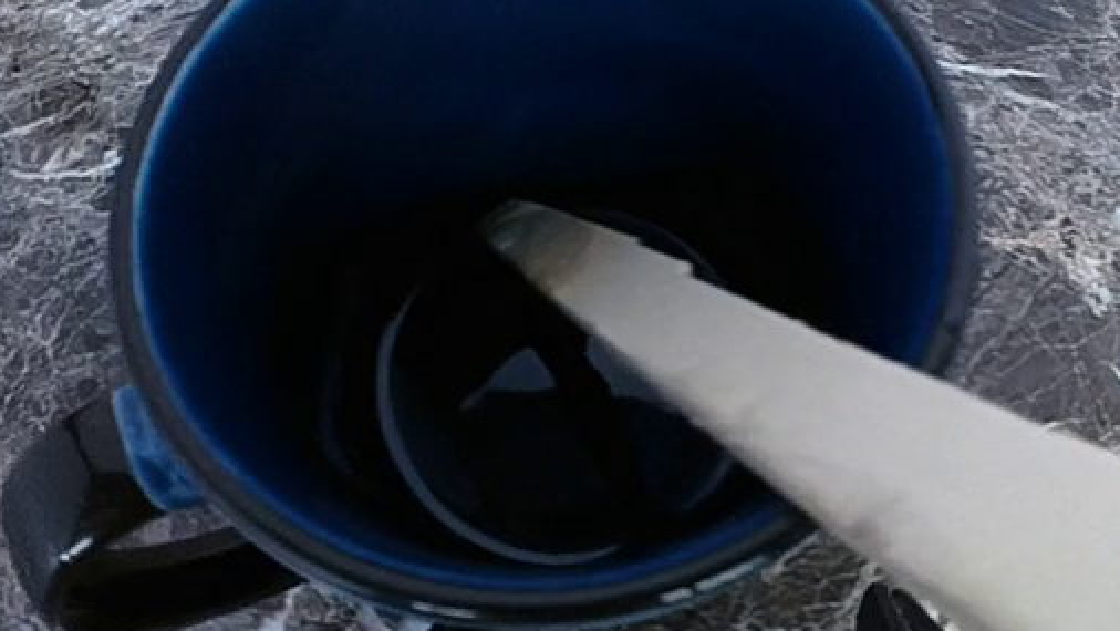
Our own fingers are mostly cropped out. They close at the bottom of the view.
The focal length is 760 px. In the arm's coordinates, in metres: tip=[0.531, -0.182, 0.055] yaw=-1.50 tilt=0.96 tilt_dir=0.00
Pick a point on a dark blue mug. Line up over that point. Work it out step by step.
Dark blue mug: at (585, 34)
Spot straight below the gripper: (679, 627)
Gap right in the image ≈ -0.015 m
Gap up in the image ≈ 0.076 m
Image right, in the arm's axes = (cos(yaw), sin(yaw)) = (cos(-1.50), sin(-1.50)) = (0.071, -0.997)
Image up, in the arm's axes = (-sin(yaw), cos(yaw)) = (0.997, 0.071)
Move = gap right × image right + gap up × image up = -0.015 × (0.071, -0.997) + 0.076 × (0.997, 0.071) = (0.075, 0.020) m
Goal = tip + move = (0.531, -0.182) + (0.075, 0.020) = (0.606, -0.162) m
Distance to move = √(0.075² + 0.020²) = 0.078 m
Lined up before the move (within 0.02 m)? 0.078 ≥ 0.02, so no
